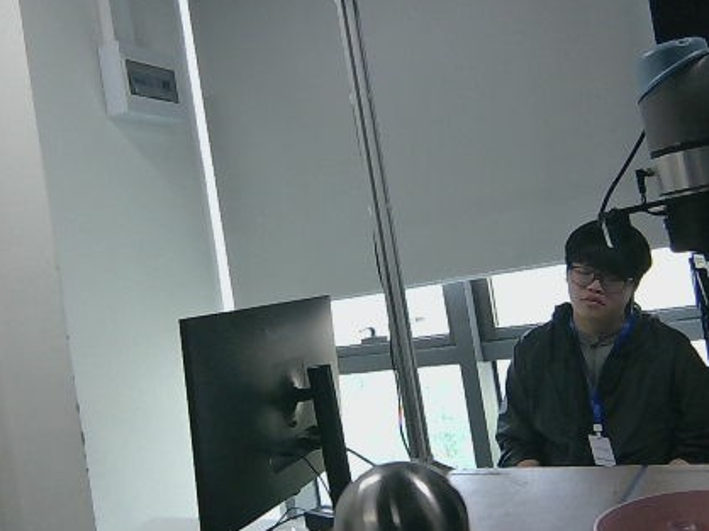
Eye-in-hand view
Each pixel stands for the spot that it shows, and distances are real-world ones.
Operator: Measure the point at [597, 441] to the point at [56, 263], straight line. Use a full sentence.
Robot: Measured in 3D, the distance from the point at [597, 441] to the point at [56, 263] is 163cm.
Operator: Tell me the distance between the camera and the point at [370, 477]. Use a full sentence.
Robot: The point at [370, 477] sits 13cm from the camera.
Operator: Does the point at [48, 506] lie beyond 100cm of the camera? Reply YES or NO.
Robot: YES
